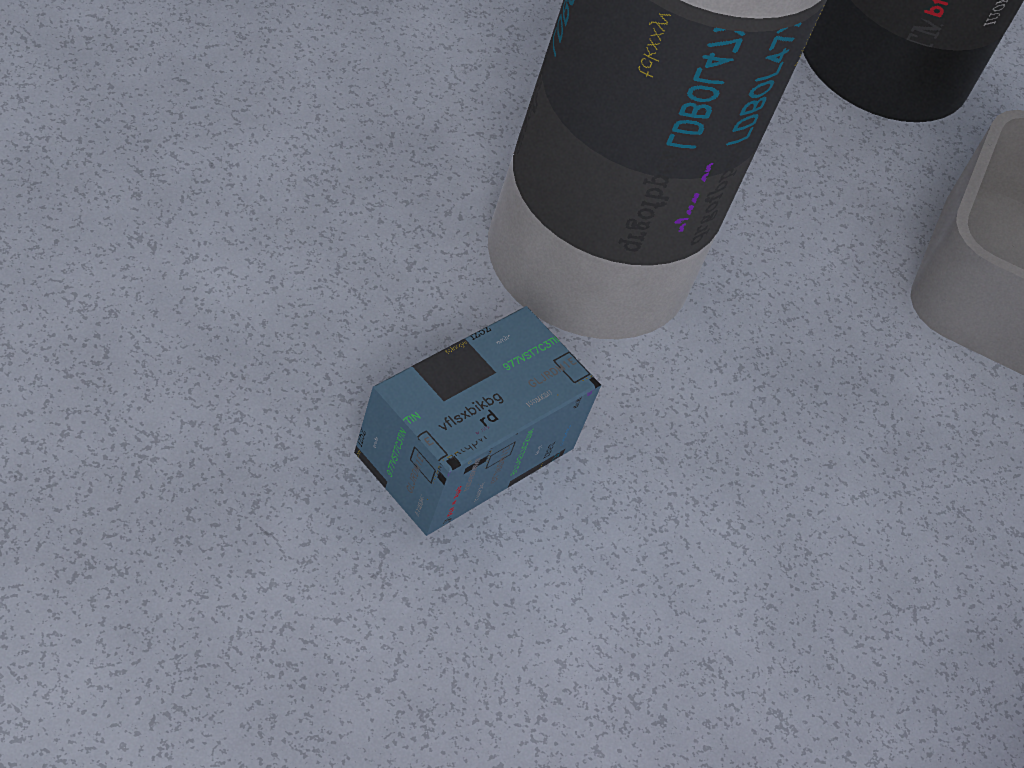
(1) What's the depth of the point at (782, 111) in this frame (metres)?
Solution: 0.750m
(2) Let me know the depth of the point at (930, 672). In metres, please.
Solution: 0.600m
(3) Which object has the greater depth, the point at (866, 91) or the box at (475, 418)?
Solution: the point at (866, 91)
(4) depth from camera for the point at (839, 128)
In metres, please.
Solution: 0.751m
(5) depth of the point at (181, 453)
In metres, please.
Solution: 0.585m
(6) Estimate how far from the lens the point at (479, 353) is. In metres, please.
Solution: 0.589m
(7) How far does the point at (654, 62) lie from the point of view of this shot (metres)?
Solution: 0.556m
